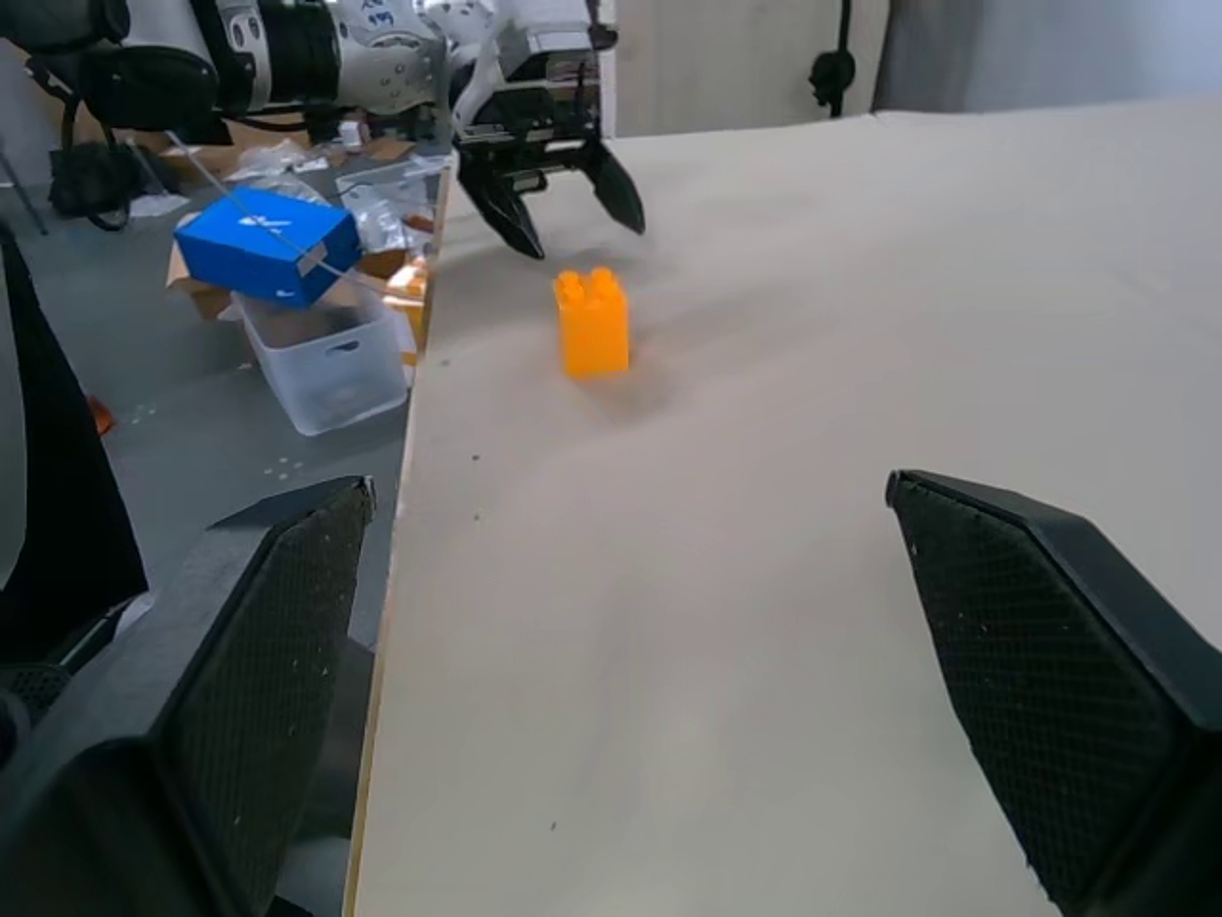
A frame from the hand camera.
What is the distance between the camera and the orange block, in mm? around 334 millimetres
check: width of the orange block < 42 millimetres? yes
I'm curious how long the orange block is. (Unit: mm) around 44 millimetres
